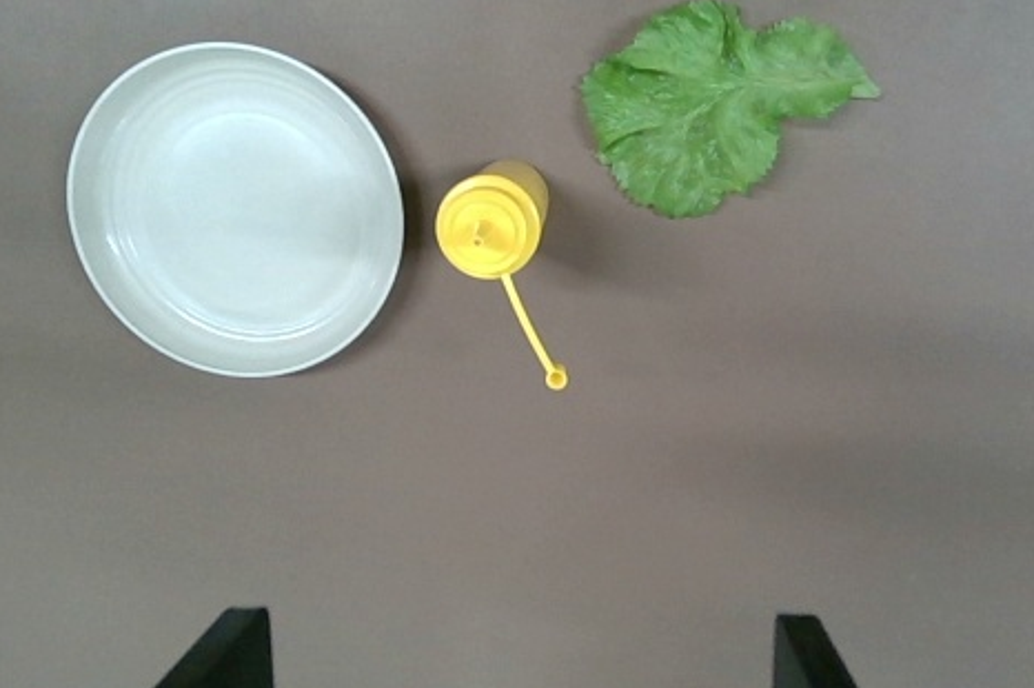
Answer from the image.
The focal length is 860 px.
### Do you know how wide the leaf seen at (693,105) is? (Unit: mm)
144

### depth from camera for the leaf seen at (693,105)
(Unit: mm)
505

